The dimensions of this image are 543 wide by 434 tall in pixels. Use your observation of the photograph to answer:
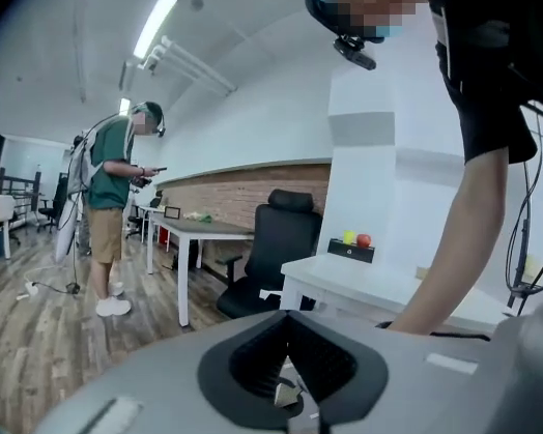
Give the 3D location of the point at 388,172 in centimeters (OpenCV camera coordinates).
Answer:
(71.3, -29.4, 81.5)

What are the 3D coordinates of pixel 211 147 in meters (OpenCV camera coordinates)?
(-0.914, -1.070, 2.274)

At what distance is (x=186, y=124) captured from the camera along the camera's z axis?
10.885ft

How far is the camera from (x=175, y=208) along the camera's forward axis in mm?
1496

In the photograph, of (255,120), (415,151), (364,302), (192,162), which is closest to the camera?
(364,302)

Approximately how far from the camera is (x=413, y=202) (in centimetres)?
82.8

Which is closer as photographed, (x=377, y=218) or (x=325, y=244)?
(x=377, y=218)

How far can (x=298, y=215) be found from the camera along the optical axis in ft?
3.99

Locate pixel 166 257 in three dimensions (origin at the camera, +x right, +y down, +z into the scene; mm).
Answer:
(-1866, 673, 2451)

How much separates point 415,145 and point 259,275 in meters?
1.41

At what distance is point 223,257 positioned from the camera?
0.88 meters

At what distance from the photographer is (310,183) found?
1.36 m

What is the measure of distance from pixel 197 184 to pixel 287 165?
188.7 cm

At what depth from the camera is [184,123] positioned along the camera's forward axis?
339.0cm

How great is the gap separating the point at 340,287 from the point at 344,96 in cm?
118.8

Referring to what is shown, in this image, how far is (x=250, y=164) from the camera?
5.484ft

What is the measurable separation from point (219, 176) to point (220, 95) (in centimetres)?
145.6

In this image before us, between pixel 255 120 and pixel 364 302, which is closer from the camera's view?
pixel 364 302

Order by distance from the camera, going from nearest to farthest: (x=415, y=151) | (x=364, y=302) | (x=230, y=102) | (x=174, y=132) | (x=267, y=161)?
(x=364, y=302)
(x=415, y=151)
(x=267, y=161)
(x=230, y=102)
(x=174, y=132)

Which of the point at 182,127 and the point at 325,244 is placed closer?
the point at 325,244

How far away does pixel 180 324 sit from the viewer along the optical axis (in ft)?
3.25

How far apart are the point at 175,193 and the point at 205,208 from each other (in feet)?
5.24

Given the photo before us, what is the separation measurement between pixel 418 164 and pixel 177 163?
13.073ft
